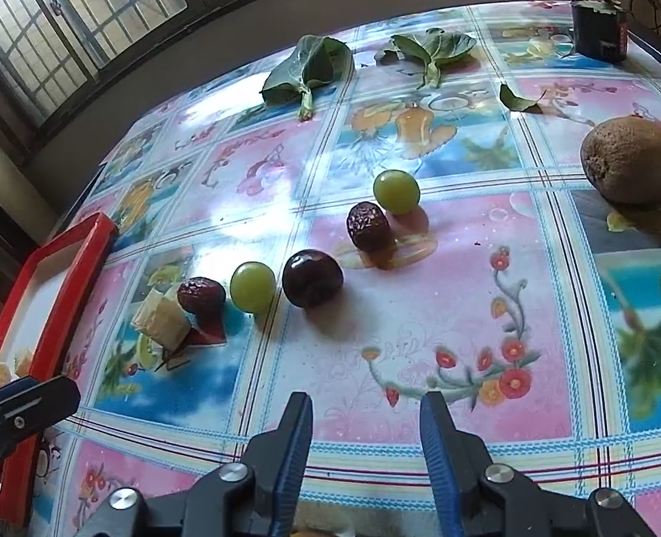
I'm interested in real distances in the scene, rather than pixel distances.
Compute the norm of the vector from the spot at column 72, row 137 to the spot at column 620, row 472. That's roughly 201.8 centimetres.
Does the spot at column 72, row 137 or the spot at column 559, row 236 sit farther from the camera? The spot at column 72, row 137, it's more distant.
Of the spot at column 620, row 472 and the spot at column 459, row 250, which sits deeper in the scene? The spot at column 459, row 250 lies farther out.
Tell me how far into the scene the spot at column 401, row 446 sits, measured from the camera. It's 12.2 centimetres away.
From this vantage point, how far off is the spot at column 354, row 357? The depth is 15.4 centimetres.
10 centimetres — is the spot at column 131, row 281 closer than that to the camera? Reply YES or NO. NO
